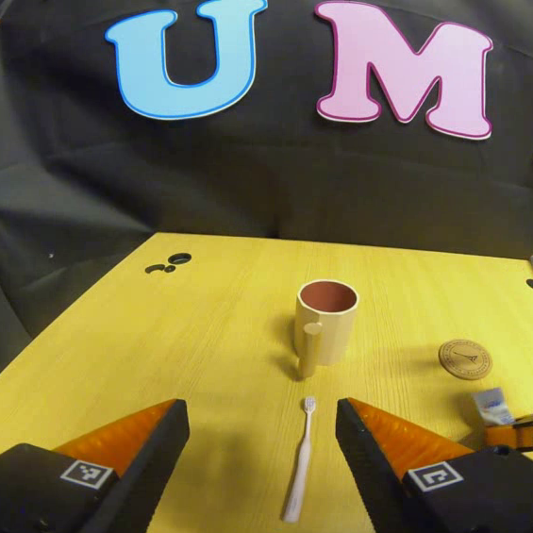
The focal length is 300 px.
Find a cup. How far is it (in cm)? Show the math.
Position in the image: (327, 298)
Edge pixels: (295, 314), (351, 328)
Apparent span = sqrt((351 - 295)^2 + (328 - 314)^2) = 58 px
Real span ≈ 7.0 cm
Depth = focal length * real span / apparent span = 300 * 7.0 / 58 = 36.2 cm
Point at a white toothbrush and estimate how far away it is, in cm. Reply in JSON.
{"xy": [310, 399], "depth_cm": 31.9}
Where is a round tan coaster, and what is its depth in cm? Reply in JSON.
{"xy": [466, 359], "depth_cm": 35.2}
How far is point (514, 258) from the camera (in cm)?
61.5
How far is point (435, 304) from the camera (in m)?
0.485
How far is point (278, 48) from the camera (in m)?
0.385
